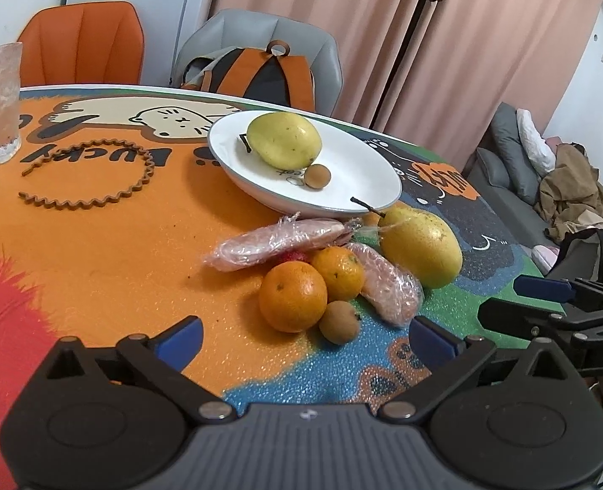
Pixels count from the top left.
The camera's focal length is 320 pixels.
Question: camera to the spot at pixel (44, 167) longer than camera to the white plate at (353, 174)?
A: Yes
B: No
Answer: B

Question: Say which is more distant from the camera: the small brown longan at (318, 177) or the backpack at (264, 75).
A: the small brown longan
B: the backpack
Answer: B

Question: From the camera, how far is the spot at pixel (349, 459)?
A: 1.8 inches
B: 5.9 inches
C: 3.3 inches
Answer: A

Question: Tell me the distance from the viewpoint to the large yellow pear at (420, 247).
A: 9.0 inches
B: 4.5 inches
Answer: A

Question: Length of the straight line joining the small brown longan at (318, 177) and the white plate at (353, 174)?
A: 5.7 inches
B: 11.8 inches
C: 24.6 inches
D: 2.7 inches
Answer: D

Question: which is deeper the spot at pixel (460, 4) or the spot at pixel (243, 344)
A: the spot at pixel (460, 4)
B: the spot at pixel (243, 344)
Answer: A

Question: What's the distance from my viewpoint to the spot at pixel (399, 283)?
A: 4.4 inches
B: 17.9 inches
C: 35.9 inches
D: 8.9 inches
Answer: D

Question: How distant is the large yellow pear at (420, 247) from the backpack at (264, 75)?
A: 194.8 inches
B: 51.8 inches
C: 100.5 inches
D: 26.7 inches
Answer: D

